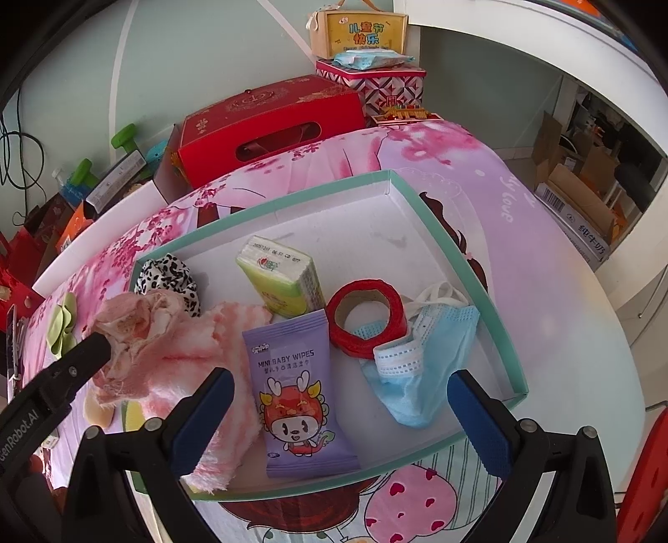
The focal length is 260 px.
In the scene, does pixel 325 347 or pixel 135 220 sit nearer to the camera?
pixel 325 347

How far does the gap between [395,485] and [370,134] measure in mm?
397

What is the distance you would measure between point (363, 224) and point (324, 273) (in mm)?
62

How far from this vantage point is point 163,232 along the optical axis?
265 mm

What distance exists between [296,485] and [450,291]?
0.168m

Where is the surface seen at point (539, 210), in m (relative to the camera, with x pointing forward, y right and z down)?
(0.229, 0.244, -0.103)

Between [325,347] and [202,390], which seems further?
[325,347]

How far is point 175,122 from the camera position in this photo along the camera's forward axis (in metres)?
0.420

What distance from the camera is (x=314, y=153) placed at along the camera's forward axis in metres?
0.300

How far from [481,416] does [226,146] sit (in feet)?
1.475

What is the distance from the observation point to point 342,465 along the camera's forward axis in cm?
12.8

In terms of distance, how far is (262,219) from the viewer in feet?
0.764

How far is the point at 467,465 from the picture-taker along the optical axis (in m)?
0.127

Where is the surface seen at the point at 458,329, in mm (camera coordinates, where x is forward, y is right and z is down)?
(151, 77, 22)

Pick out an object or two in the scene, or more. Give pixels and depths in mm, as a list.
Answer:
- teal-rimmed white box (446, 245): 186 mm
- pink fluffy cloth (201, 359): 135 mm
- green tissue pack (284, 280): 134 mm
- baby wipes pack (299, 397): 144 mm
- red tape roll (368, 318): 180 mm
- leopard scrunchie (167, 276): 189 mm

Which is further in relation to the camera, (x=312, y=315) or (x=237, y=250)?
(x=237, y=250)

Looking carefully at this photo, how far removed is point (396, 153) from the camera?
0.280m

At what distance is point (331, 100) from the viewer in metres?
0.349
